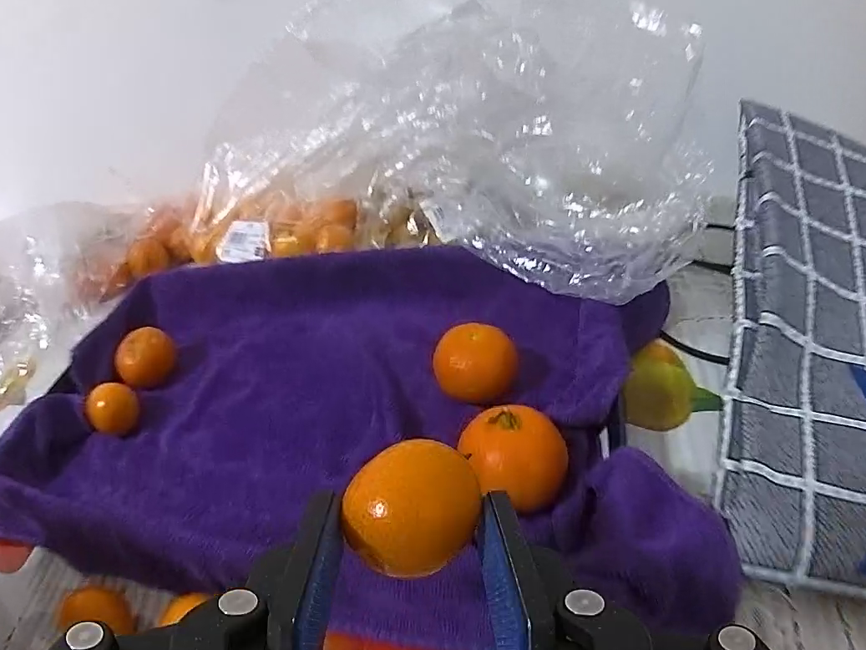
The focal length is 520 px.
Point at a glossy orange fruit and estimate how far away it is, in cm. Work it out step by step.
Position in the image: (514, 448)
Opposite edges: (466, 427), (563, 480)
Size in pixels = √((563 - 466)² + (480 - 427)²) = 111 px
Real size ≈ 4.2 cm
Distance from the camera = focal length × real size / size in pixels = 520 × 4.2 / 111 = 19.7 cm
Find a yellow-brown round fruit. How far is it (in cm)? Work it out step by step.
Position in the image: (412, 505)
Opposite edges: (358, 554), (467, 462)
Size in pixels = √((467 - 358)² + (554 - 462)²) = 143 px
Real size ≈ 3.3 cm
Distance from the camera = focal length × real size / size in pixels = 520 × 3.3 / 143 = 12.0 cm
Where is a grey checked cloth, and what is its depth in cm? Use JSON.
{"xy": [839, 271], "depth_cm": 20.8}
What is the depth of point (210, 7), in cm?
36.9
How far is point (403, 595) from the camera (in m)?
0.16
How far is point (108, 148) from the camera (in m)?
0.48
